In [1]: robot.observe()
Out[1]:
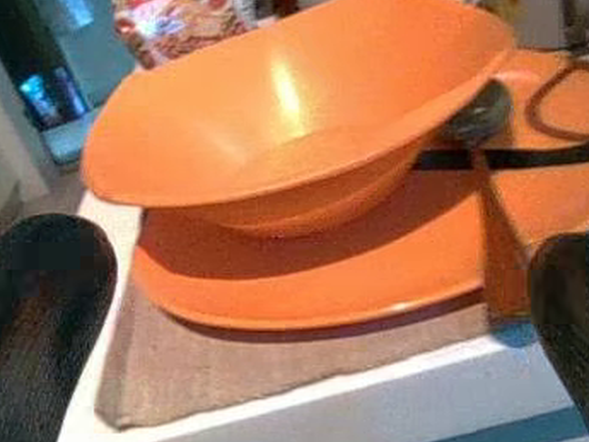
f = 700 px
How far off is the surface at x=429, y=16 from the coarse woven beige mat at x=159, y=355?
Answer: 19.8cm
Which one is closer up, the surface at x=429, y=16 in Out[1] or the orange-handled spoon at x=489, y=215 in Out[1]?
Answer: the orange-handled spoon at x=489, y=215 in Out[1]
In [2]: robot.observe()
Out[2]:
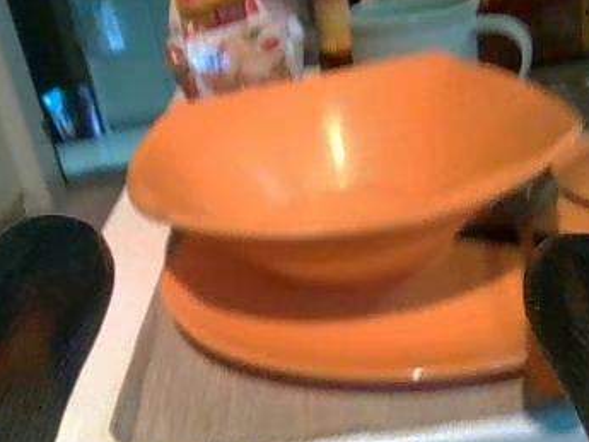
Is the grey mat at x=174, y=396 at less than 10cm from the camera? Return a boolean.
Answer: false
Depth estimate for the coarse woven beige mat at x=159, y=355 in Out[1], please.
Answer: 26.2cm
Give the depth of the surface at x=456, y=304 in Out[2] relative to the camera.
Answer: 26.7cm
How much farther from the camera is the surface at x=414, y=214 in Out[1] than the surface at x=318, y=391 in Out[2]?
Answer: 3.9cm
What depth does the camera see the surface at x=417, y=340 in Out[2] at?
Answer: 25.1cm
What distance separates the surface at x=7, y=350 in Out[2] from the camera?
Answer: 6.9cm
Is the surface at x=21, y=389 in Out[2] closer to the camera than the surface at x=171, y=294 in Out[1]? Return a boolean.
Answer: true
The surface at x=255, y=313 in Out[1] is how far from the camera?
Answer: 25.5cm
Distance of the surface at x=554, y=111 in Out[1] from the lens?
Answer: 31.0cm
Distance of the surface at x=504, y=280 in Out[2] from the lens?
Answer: 27.5cm
